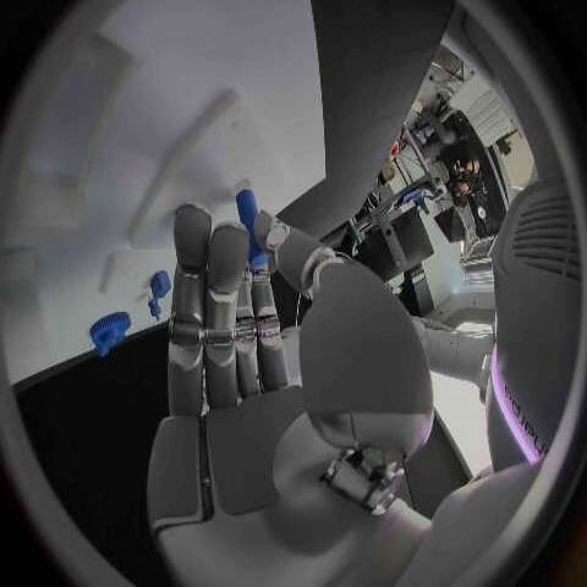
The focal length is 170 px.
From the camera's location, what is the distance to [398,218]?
918mm

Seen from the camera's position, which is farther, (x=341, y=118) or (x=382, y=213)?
(x=382, y=213)

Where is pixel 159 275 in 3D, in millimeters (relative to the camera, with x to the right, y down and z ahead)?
(-130, -14, 135)

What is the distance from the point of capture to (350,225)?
3.303 ft

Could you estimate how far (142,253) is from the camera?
4.07 inches

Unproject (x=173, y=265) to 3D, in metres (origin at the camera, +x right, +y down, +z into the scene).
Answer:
(-0.126, -0.023, 0.152)

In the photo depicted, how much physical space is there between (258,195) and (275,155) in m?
0.040

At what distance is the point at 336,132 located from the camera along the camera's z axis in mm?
126

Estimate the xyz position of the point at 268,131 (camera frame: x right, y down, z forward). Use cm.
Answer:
(-1.3, -8.5, 8.8)

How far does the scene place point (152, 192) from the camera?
2.78 inches

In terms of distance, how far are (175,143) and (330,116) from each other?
4.63 inches

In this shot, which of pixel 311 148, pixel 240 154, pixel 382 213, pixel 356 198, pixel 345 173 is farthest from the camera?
pixel 382 213

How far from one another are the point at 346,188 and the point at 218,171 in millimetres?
253

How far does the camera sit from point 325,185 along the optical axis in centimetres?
22.1

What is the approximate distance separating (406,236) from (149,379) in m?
1.513

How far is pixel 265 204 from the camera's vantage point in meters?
0.171

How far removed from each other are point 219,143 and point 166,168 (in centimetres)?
3.2

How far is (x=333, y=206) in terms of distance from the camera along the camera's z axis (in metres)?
0.328

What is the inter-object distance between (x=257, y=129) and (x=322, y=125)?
0.058 m

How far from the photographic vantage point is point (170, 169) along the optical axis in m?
0.068

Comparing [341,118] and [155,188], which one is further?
[341,118]

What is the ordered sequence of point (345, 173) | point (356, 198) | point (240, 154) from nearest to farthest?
1. point (240, 154)
2. point (345, 173)
3. point (356, 198)

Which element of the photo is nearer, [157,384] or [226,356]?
[226,356]
